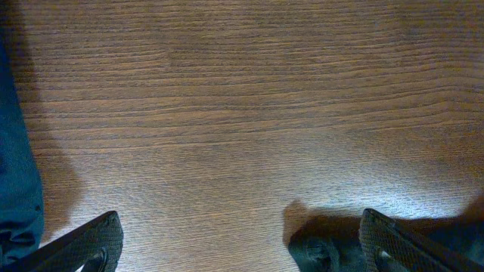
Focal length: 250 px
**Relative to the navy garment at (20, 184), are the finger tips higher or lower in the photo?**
Lower.

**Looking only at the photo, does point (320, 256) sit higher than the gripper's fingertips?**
No.

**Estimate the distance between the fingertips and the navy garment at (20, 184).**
Roughly 0.142 metres.

